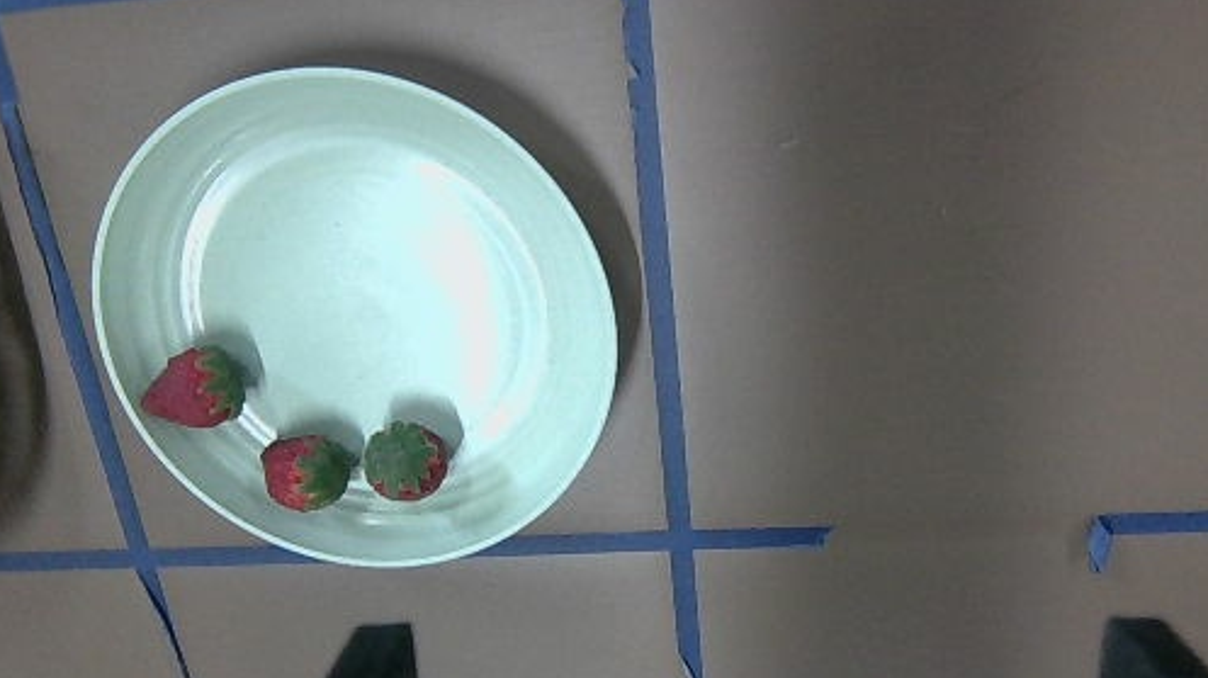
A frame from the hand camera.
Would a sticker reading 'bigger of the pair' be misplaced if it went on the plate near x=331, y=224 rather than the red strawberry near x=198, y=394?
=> No
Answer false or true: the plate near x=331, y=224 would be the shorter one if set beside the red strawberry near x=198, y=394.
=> False
